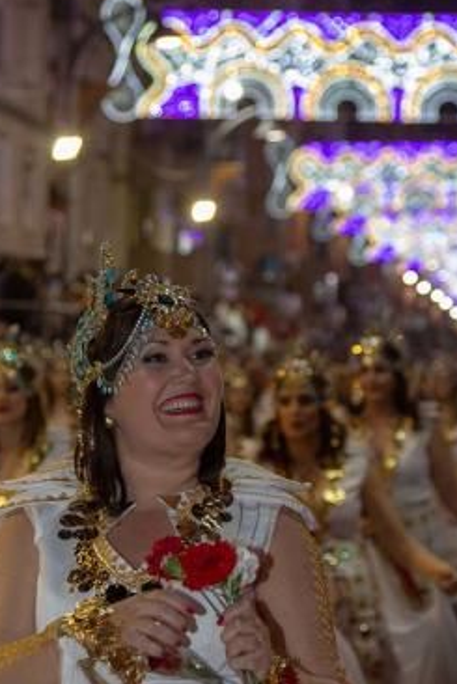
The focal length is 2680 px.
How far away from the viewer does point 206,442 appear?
5.24m

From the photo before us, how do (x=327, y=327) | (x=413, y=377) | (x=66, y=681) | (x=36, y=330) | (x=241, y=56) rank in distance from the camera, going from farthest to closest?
(x=327, y=327)
(x=36, y=330)
(x=241, y=56)
(x=413, y=377)
(x=66, y=681)

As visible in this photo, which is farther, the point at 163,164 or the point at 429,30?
the point at 163,164

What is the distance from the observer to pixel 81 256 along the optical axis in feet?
171

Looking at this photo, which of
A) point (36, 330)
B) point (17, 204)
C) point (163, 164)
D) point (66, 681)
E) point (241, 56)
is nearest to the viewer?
point (66, 681)

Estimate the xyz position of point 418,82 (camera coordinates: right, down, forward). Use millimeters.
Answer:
(1683, -2293, 23845)

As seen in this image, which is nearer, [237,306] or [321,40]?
[321,40]

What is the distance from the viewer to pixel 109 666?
4907 mm

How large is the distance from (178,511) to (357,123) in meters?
34.6

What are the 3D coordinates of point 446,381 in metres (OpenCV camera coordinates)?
(1.60, 0.29, 19.69)

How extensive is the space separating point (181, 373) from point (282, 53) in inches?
708

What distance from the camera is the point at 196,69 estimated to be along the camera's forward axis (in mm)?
23119

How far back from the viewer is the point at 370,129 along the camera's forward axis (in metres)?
39.4

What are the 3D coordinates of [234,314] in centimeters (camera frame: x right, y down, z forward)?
(10, -49, 4658)

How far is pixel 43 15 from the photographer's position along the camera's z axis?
4760 cm

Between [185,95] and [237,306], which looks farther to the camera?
[237,306]

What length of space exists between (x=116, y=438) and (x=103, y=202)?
50024mm

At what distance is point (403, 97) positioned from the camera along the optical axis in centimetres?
2407

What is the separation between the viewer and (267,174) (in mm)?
79725

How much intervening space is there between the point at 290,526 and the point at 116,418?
0.40 m

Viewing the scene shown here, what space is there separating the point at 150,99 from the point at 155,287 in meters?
18.4

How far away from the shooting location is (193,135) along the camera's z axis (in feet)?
206

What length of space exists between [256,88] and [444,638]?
1326 cm
